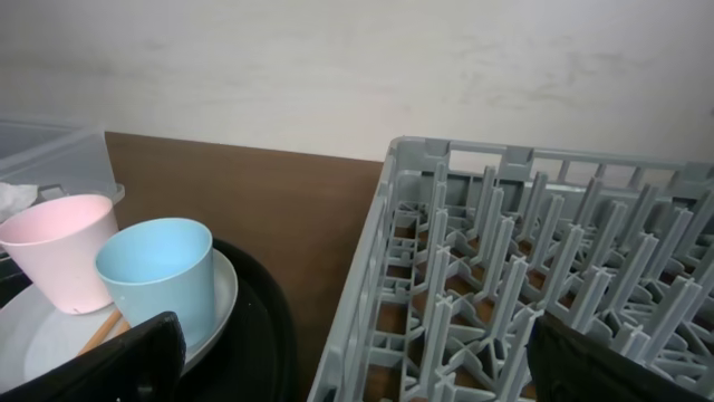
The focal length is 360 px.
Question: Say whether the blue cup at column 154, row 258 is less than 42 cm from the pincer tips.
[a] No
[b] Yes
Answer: [b]

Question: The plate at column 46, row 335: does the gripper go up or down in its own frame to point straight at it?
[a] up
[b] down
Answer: [b]

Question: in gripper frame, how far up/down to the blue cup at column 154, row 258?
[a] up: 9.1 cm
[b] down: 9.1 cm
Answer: [b]

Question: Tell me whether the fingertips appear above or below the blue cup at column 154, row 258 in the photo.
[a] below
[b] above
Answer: [a]

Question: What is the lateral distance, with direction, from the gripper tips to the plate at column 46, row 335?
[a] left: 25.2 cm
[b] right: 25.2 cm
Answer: [a]

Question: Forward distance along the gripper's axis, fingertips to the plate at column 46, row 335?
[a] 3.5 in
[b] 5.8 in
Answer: [b]

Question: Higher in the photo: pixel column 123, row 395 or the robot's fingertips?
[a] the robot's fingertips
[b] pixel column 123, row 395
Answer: [a]

